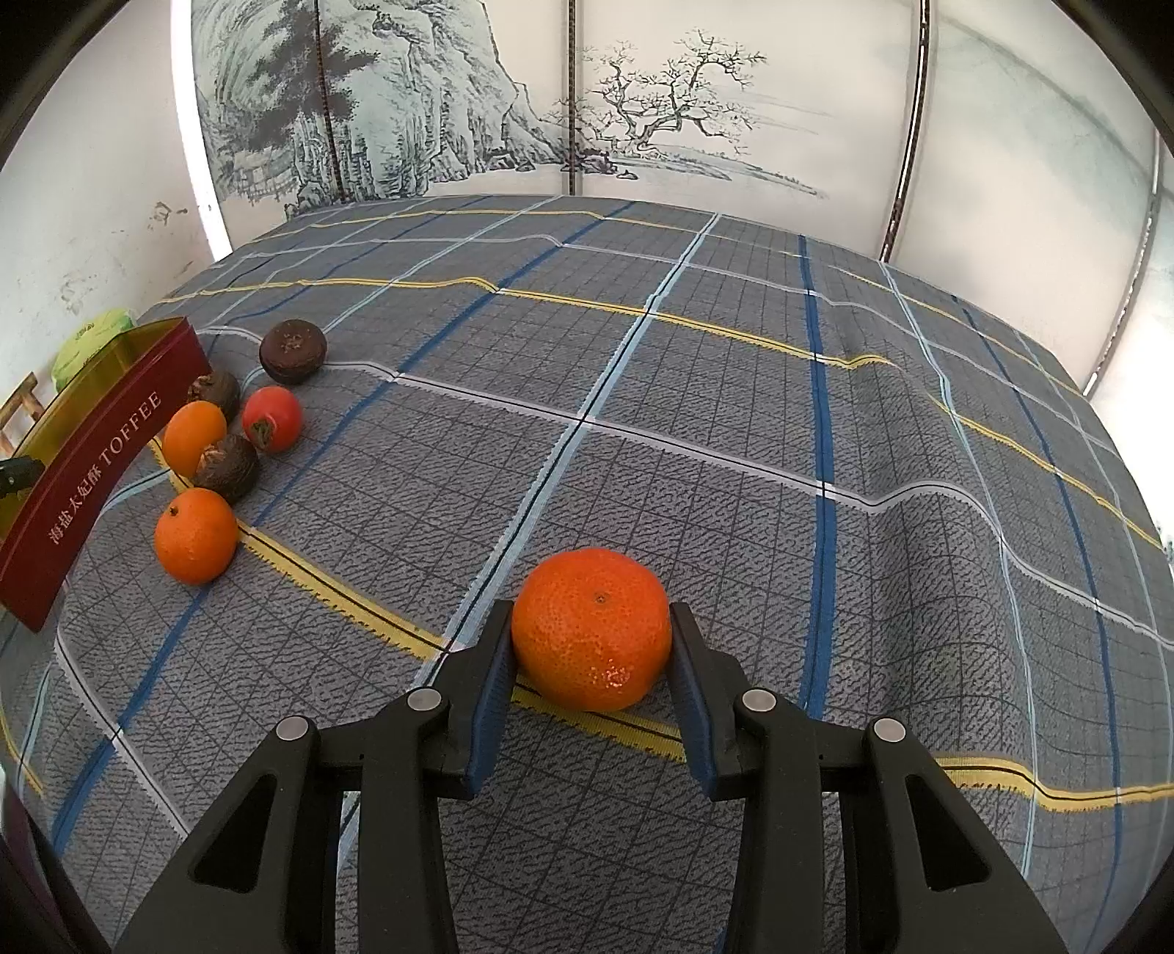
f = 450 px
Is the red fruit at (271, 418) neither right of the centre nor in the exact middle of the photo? yes
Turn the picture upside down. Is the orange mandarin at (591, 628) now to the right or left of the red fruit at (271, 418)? left
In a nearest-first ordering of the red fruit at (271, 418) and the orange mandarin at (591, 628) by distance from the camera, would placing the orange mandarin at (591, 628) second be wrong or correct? wrong
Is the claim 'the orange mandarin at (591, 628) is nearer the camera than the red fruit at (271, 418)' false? no
